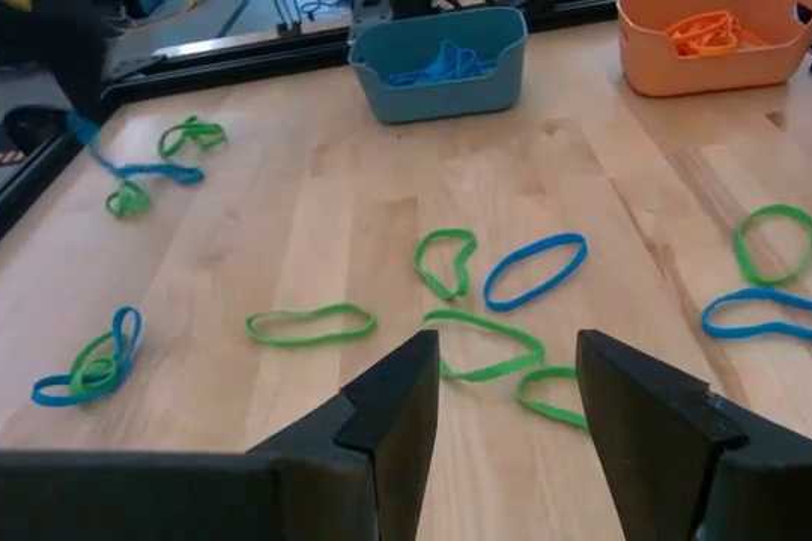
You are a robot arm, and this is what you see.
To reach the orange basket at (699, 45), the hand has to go right.
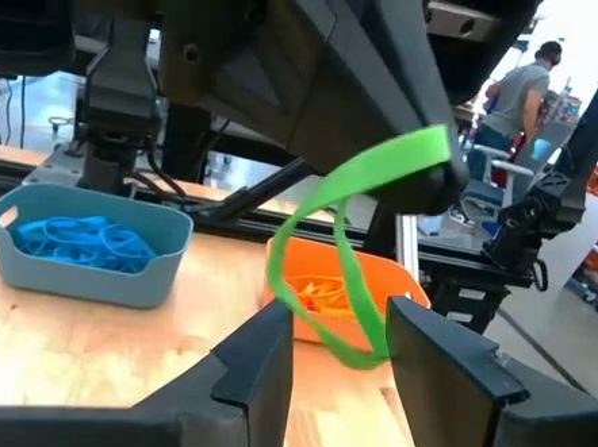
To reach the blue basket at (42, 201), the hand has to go left.
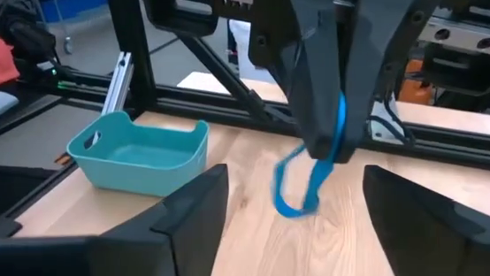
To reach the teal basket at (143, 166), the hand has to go left.
